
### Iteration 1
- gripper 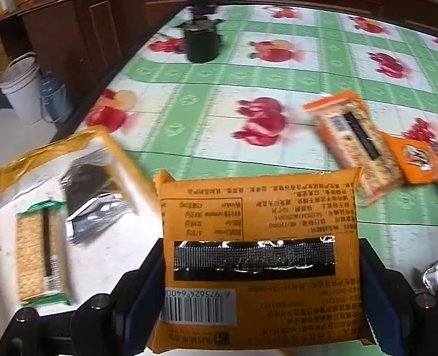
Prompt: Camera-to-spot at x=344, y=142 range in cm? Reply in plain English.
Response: The spot at x=344, y=142 has a depth from the camera of 26.1 cm.

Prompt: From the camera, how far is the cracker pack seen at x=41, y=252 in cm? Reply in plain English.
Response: The depth of the cracker pack seen at x=41, y=252 is 21.0 cm.


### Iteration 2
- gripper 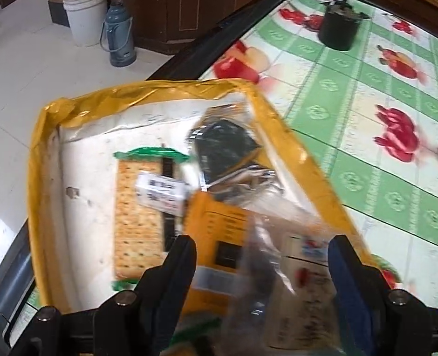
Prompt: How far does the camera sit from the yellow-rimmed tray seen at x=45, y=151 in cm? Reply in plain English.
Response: From the lens, the yellow-rimmed tray seen at x=45, y=151 is about 17.6 cm away.

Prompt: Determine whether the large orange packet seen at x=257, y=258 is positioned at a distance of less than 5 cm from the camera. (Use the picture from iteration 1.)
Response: No

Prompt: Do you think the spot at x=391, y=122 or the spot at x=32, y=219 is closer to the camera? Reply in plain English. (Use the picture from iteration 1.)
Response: In the depth comparison of the spot at x=391, y=122 and the spot at x=32, y=219, the closer one is the spot at x=32, y=219.

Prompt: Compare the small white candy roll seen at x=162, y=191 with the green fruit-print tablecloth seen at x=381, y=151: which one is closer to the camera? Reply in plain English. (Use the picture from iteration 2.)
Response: Comparing the small white candy roll seen at x=162, y=191 with the green fruit-print tablecloth seen at x=381, y=151, the nearer to the camera is the small white candy roll.

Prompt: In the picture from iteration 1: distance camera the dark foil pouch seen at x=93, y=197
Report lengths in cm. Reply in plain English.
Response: Along the camera's viewing axis, the dark foil pouch seen at x=93, y=197 is 24.7 cm out.

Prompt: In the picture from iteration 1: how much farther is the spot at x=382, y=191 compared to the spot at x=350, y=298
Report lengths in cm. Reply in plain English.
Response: The spot at x=382, y=191 sits deeper in the scene than the spot at x=350, y=298, by 15.2 cm.

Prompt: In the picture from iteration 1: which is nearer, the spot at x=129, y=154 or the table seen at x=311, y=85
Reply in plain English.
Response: Between the spot at x=129, y=154 and the table seen at x=311, y=85, the one closer to the camera is the spot at x=129, y=154.

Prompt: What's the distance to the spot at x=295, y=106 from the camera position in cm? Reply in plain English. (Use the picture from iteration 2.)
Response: The camera sees the spot at x=295, y=106 at a depth of 29.2 cm.

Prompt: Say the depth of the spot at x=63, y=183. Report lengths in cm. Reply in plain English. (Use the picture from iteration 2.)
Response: The distance between the lens and the spot at x=63, y=183 is 20.0 cm.

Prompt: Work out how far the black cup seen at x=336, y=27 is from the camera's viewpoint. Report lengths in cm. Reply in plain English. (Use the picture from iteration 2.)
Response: The black cup seen at x=336, y=27 is at a depth of 34.2 cm.

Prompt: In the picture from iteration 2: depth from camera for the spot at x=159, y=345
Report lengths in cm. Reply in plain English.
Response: From where the picture was taken, the spot at x=159, y=345 is about 7.1 cm away.

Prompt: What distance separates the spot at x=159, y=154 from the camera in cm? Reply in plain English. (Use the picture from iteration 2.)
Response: The camera's distance to the spot at x=159, y=154 comes out to 21.4 cm.

